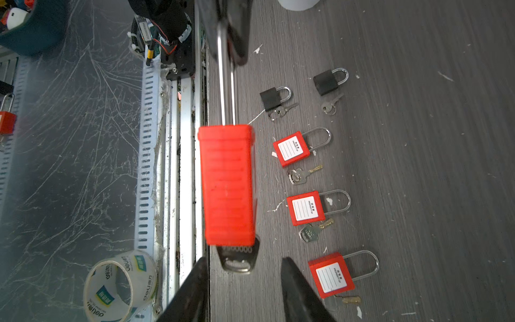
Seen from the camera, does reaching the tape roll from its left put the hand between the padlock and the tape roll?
no
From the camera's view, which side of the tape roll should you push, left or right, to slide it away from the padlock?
right
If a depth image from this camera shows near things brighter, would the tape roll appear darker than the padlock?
yes
